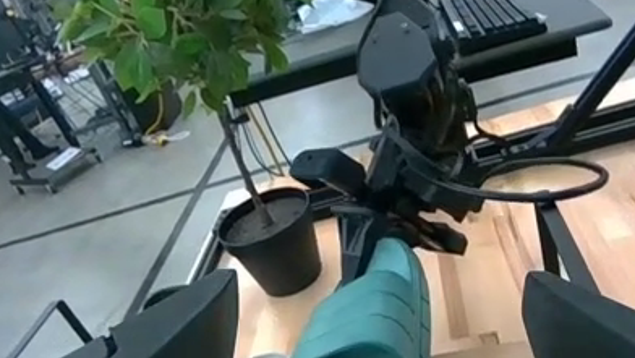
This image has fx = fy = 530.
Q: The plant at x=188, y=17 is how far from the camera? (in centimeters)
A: Around 48.3 cm.
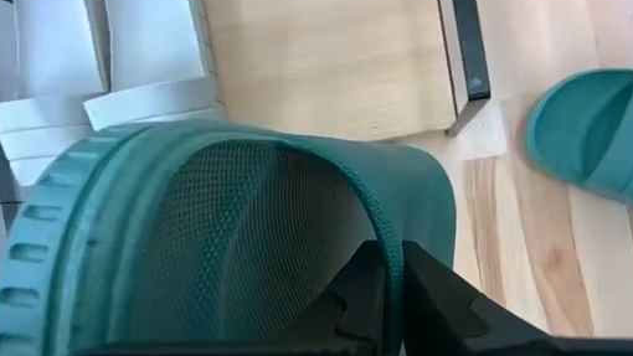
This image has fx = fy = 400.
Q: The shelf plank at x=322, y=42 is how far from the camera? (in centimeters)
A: Around 34.4 cm.
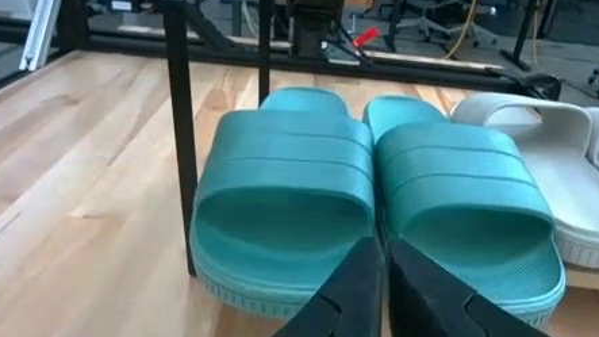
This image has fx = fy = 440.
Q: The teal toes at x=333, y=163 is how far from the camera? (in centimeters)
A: Around 24.7 cm.
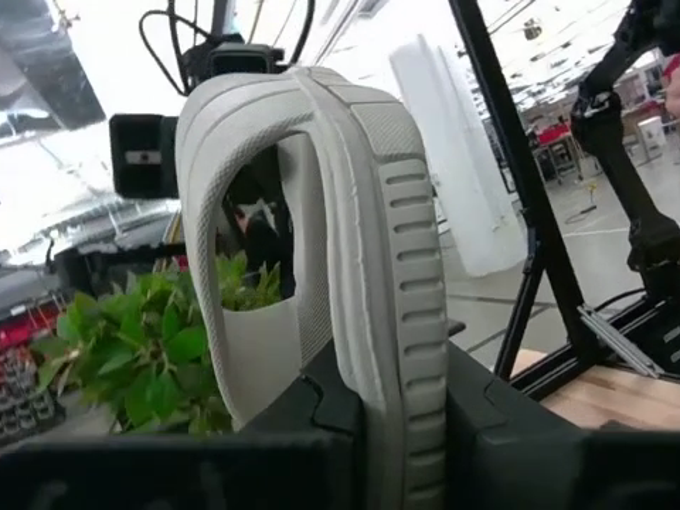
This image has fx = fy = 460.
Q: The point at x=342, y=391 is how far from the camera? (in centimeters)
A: Around 7.0 cm.
